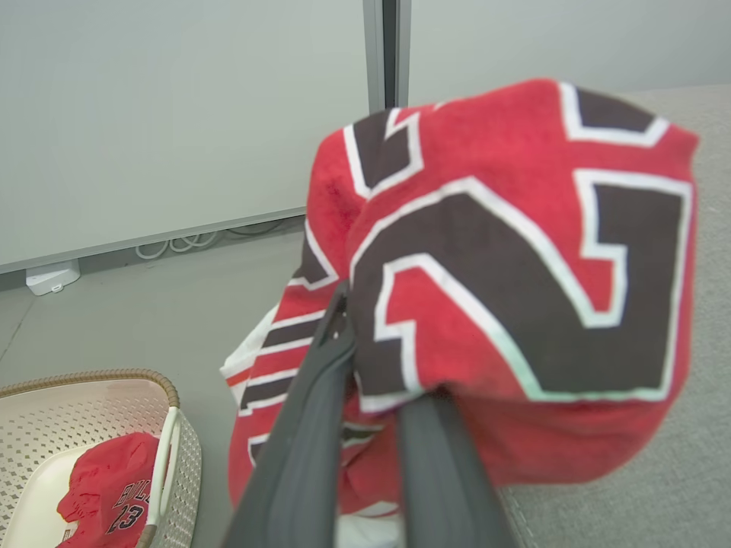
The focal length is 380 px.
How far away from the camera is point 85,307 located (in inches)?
28.75

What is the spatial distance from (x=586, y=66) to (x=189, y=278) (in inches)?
35.29

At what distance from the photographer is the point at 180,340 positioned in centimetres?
65.8

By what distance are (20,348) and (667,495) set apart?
92.0cm

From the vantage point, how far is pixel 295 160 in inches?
27.89

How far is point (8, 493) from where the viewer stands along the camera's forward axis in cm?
45.8

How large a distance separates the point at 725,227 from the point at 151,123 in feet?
2.392

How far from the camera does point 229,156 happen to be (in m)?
0.673

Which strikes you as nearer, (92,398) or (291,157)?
(92,398)

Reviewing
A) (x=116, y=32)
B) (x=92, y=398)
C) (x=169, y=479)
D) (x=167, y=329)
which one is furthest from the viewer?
(x=167, y=329)

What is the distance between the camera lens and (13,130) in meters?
0.560

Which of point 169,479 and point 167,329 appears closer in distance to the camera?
point 169,479

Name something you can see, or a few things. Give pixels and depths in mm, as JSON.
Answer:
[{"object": "cream perforated basket", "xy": [4, 433], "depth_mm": 454}]

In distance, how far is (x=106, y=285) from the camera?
30.31 inches

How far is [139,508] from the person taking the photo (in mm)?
396

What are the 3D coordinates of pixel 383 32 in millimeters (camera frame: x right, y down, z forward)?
(28, -389, 588)

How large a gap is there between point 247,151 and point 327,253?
2.134ft

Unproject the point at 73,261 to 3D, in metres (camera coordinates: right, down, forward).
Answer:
(-0.623, -0.027, 0.787)
